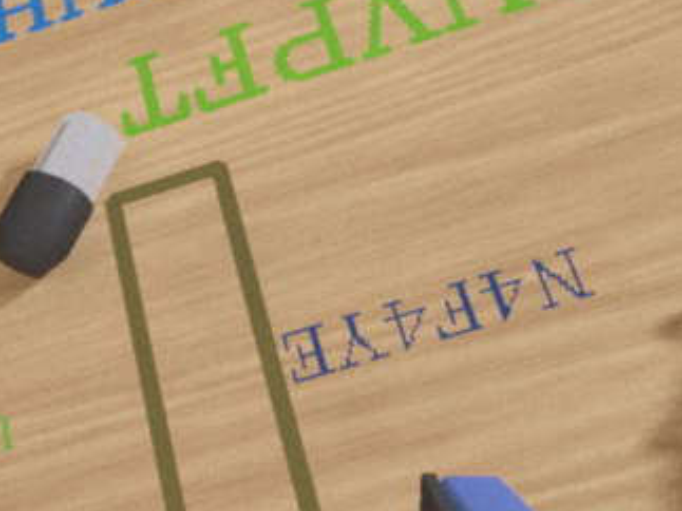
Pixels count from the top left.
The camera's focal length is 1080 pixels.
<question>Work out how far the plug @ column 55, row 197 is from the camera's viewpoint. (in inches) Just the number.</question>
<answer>7.9</answer>
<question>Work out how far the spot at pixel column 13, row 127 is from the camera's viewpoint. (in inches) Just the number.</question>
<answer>8.8</answer>
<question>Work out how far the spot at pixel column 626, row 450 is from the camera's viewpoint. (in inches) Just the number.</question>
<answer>7.0</answer>
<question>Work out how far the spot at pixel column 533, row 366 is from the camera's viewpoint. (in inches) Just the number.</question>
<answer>7.4</answer>
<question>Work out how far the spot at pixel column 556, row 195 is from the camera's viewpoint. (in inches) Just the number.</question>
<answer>7.9</answer>
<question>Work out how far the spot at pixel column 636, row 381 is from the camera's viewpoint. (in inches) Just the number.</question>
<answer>7.2</answer>
